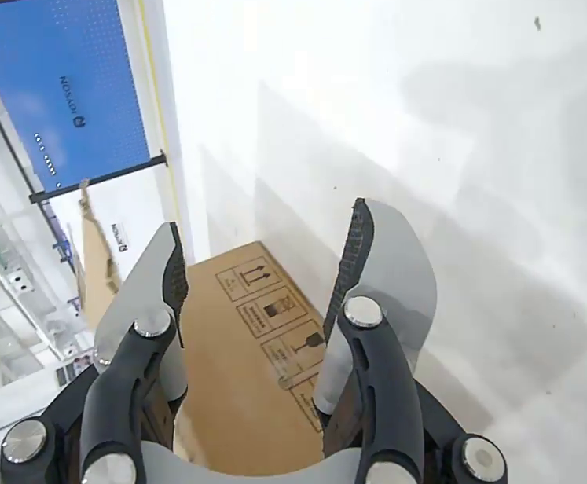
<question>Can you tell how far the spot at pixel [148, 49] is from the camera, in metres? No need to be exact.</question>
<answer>2.53</answer>
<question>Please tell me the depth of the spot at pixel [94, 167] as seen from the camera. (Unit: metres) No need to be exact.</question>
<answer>2.87</answer>
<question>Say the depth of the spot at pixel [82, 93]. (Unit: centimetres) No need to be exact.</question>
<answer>250</answer>
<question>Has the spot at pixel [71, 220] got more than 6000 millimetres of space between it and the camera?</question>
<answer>no</answer>
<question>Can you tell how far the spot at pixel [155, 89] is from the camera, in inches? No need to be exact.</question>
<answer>107</answer>
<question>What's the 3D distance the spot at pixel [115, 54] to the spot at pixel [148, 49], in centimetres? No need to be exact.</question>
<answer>23</answer>
